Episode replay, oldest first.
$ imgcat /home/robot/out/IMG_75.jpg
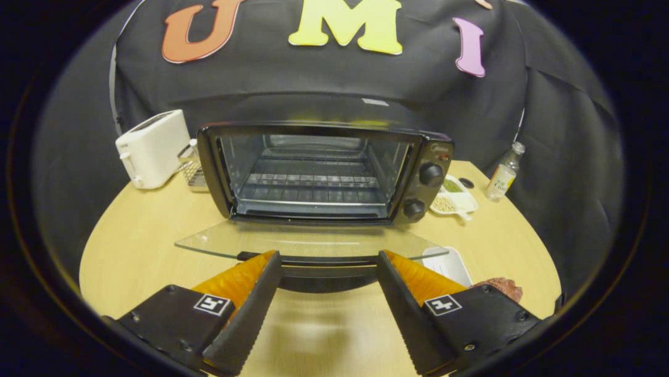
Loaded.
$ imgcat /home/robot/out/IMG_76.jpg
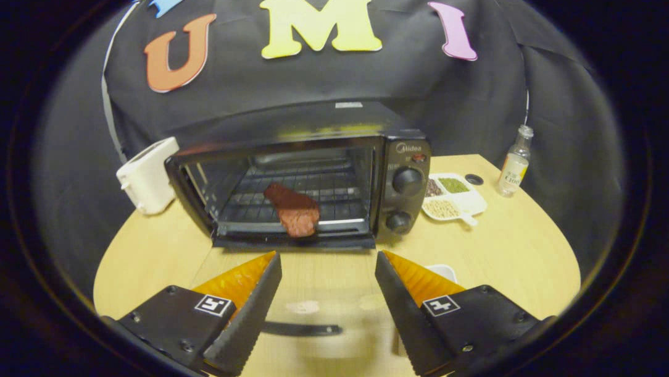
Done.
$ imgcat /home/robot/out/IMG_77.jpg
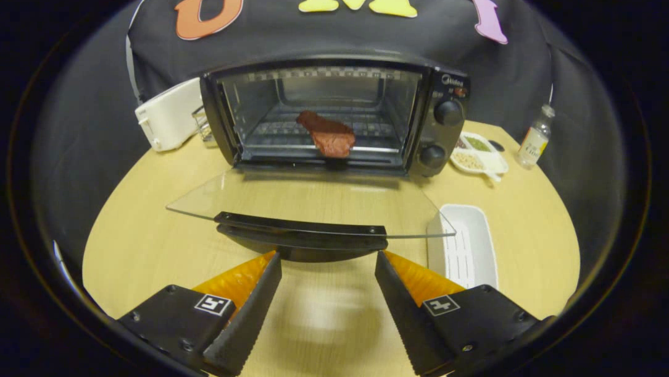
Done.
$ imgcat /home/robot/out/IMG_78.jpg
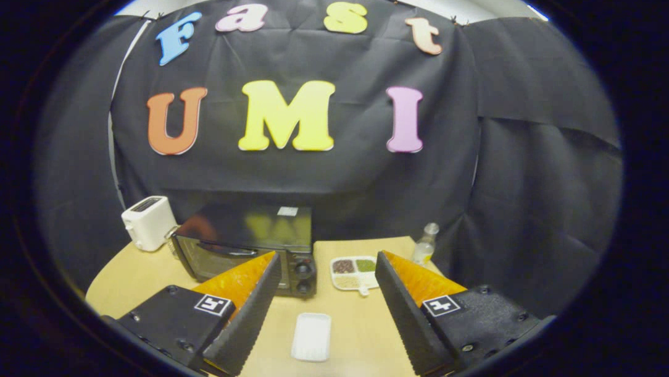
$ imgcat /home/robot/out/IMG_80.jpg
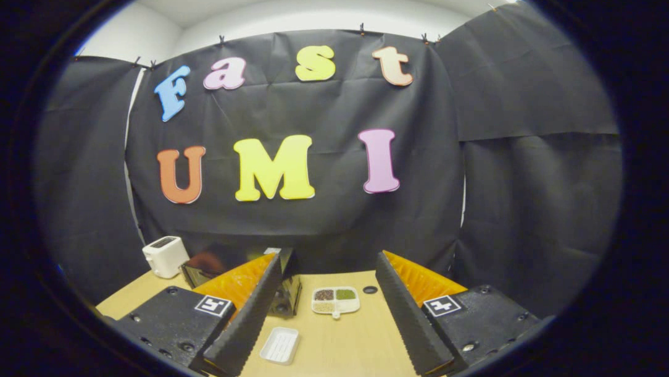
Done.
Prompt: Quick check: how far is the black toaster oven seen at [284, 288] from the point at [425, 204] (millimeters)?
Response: 707

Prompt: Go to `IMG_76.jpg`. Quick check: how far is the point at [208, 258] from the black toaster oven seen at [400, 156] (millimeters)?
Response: 359

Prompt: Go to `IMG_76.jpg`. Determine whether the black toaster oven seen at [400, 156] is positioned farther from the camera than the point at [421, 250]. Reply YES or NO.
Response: NO

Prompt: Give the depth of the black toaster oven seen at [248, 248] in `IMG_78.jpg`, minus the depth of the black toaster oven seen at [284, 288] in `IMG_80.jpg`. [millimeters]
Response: -97

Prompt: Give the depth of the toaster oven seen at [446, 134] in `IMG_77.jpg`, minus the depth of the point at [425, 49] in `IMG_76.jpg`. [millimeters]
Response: -205

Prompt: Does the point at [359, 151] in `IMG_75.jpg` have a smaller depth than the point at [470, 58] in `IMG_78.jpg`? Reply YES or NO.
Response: YES

